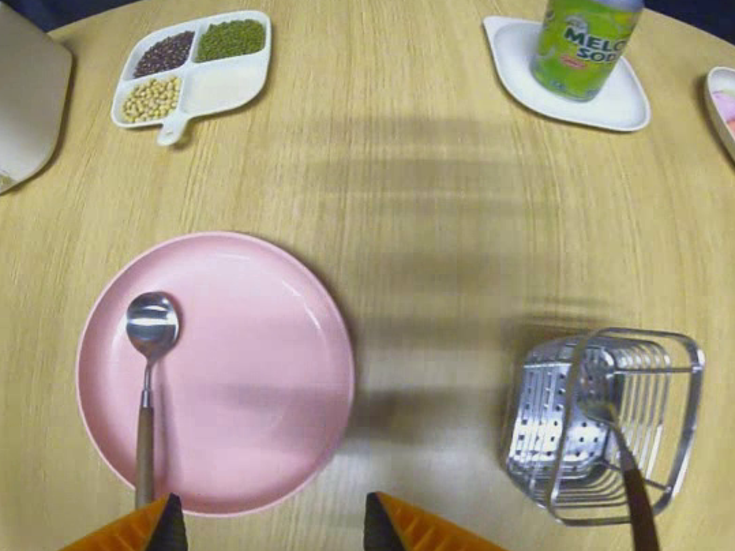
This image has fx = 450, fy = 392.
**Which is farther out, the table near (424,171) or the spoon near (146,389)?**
The table is the farther one.

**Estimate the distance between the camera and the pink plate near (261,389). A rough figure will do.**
The depth is 278 mm.

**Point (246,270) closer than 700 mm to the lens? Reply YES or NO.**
YES.

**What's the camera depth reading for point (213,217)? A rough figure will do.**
Point (213,217) sits about 322 mm away.

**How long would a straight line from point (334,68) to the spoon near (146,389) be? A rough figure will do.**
Estimated: 334 mm.

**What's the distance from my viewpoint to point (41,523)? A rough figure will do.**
About 267 mm.

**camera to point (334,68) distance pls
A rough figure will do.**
About 353 mm from the camera.

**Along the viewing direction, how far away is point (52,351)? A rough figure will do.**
Maybe 307 mm.

